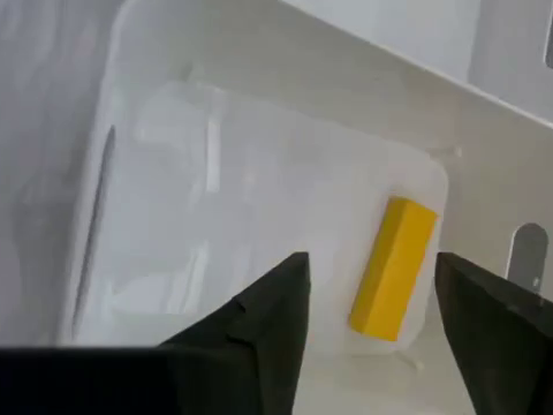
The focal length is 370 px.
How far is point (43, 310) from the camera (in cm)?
14.2
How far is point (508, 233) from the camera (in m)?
0.197
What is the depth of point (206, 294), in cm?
17.0
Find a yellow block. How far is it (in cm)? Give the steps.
Pixel: (393, 268)
Edge pixels: (369, 338), (416, 202)
Apparent size = sqrt((416 - 369)^2 + (338 - 202)^2) = 144 px
Actual size ≈ 7.8 cm
Depth = focal length * actual size / apparent size = 370 * 7.8 / 144 = 20.0 cm
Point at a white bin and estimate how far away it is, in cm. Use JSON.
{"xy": [517, 127], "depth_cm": 15.9}
